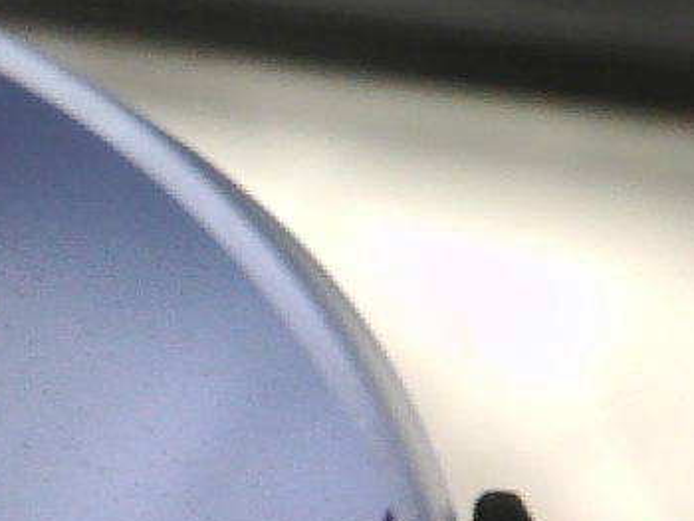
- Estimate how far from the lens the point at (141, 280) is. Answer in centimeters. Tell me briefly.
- The point at (141, 280) has a depth from the camera of 14.1 cm.
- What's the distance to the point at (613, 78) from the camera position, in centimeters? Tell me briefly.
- Relative to the camera, the point at (613, 78) sits at a depth of 26.0 cm.
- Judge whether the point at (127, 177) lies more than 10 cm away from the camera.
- yes
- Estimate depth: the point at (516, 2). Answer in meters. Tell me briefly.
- In this image, the depth of the point at (516, 2) is roughly 0.266 m.
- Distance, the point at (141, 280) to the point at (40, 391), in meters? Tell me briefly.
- The straight-line distance between the point at (141, 280) and the point at (40, 391) is 0.027 m.
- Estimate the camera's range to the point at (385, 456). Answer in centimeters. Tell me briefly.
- Along the camera's viewing axis, the point at (385, 456) is 12.5 cm out.
